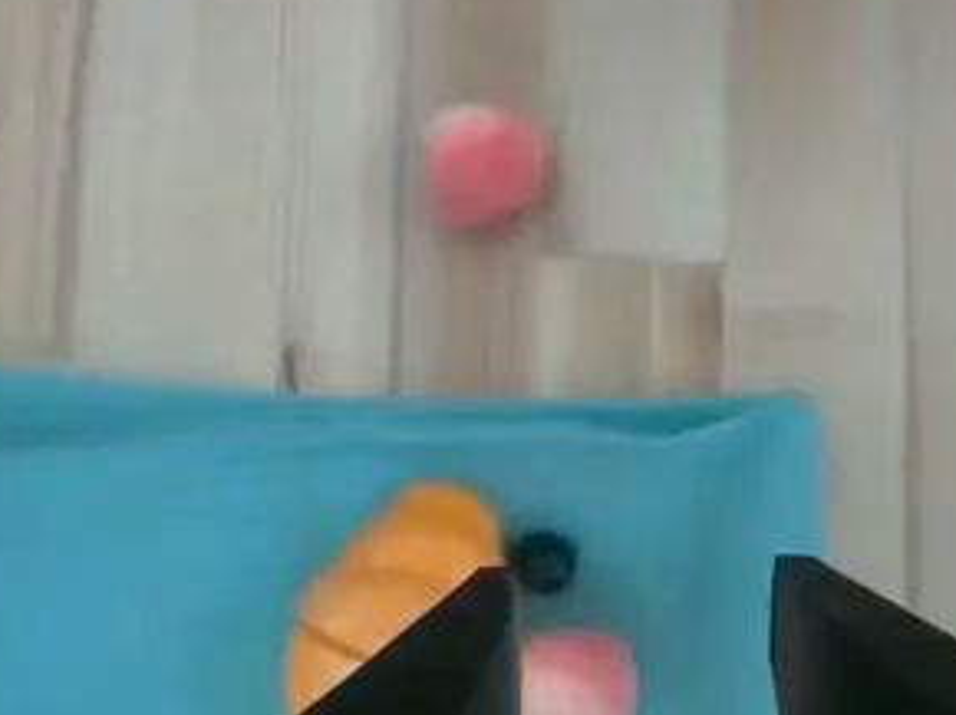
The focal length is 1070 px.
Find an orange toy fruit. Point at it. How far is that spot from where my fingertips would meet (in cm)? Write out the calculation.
Where the fingertips would meet: pixel (640, 609), depth: about 11.0 cm
Orange toy fruit: pixel (423, 545), depth: about 21.8 cm
Forward = object depth - fingertip depth = 21.8 - 11.0 = 10.8 cm
Right of the fingertips: about -3.4 cm
Down from the fingertips: about 0.6 cm
Distance = sqrt(forward^2 + right^2 + down^2) = sqrt(10.8^2 + (-3.4)^2 + 0.6^2) = 11.3 cm
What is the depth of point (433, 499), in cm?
22.8
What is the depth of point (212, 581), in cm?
23.9
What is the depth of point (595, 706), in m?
0.214
